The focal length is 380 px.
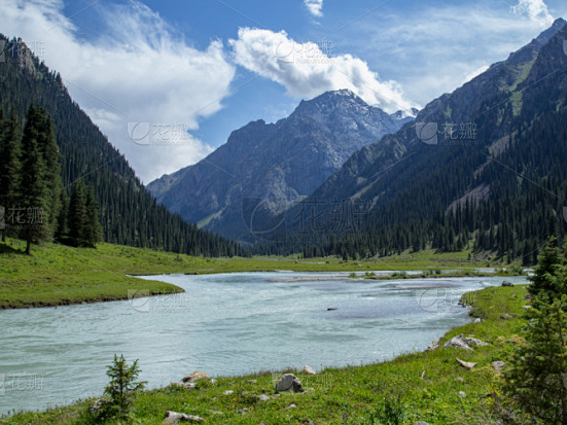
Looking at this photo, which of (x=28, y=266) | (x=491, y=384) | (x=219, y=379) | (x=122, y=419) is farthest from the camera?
(x=28, y=266)

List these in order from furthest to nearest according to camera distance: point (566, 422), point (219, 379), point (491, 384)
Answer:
point (219, 379)
point (491, 384)
point (566, 422)

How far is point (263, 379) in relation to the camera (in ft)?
47.8

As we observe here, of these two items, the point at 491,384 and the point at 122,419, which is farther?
the point at 122,419

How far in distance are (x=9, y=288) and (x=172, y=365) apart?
29997 mm

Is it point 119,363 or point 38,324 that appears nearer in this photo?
point 119,363

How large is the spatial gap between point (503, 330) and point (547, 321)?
17.3 meters

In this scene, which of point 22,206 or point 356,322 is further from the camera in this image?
point 22,206

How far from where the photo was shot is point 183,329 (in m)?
28.2

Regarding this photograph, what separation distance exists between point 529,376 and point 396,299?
4051 cm

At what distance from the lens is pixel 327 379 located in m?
13.9

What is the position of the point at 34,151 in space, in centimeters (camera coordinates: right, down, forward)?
(-3714, -904, 5928)

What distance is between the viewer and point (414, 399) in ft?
33.7

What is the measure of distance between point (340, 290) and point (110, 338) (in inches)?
1527

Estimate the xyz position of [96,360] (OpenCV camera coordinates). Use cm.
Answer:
(-962, 766, 2014)

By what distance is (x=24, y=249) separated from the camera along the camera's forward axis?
53413 millimetres

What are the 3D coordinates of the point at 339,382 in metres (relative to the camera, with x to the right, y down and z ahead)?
(2.00, 6.06, 13.45)

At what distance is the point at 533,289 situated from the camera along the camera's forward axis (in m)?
23.5

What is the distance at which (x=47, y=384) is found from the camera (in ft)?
54.4

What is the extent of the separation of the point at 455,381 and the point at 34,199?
6123 centimetres

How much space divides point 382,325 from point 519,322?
70.0 ft

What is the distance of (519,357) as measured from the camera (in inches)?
232

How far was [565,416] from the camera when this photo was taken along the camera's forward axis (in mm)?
5516
